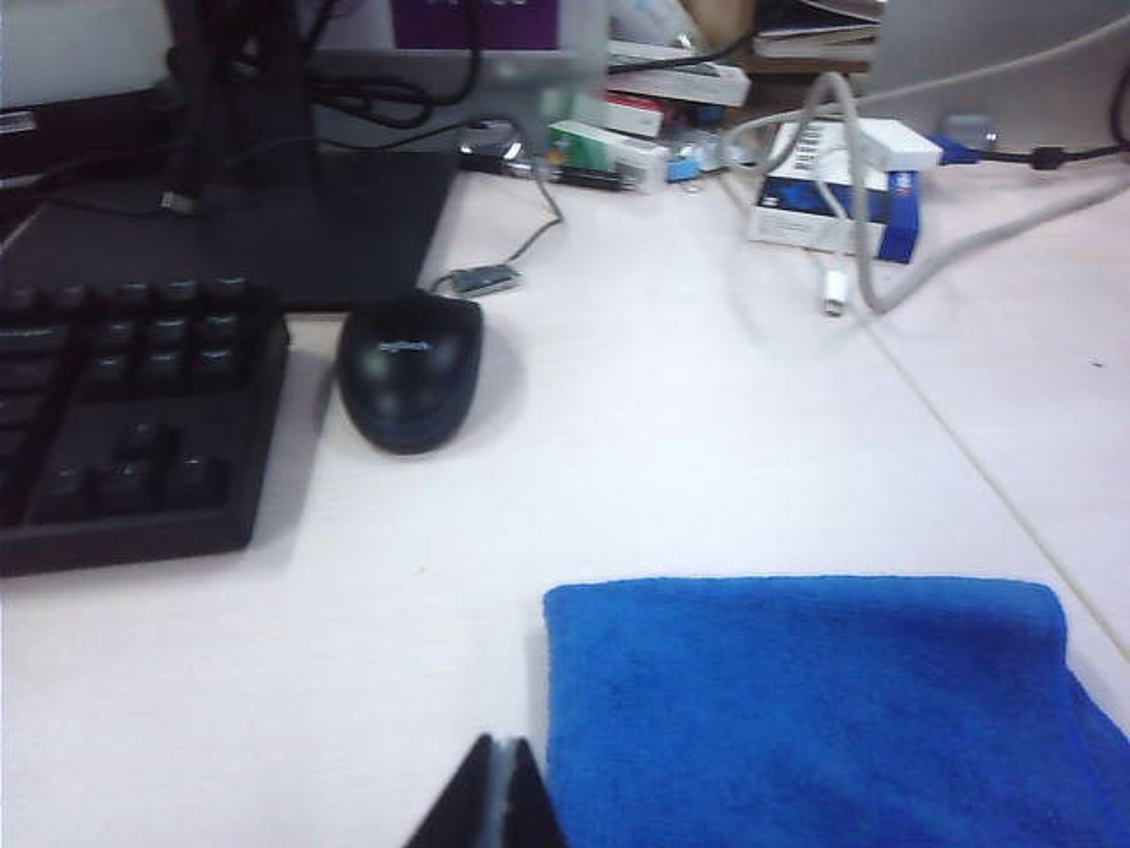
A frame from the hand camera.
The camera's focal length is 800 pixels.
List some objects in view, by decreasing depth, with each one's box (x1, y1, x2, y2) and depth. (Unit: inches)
- black cable: [976, 143, 1130, 171]; 22.8 in
- black cable: [309, 0, 482, 129]; 21.3 in
- black monitor stand: [0, 0, 457, 311]; 20.0 in
- blue and white box: [747, 120, 920, 263]; 19.2 in
- white cable: [876, 178, 1130, 313]; 18.1 in
- white cable: [812, 145, 849, 316]; 17.2 in
- black computer mouse: [337, 292, 484, 454]; 12.9 in
- black keyboard: [0, 277, 288, 576]; 11.7 in
- blue towel: [546, 578, 1130, 848]; 8.6 in

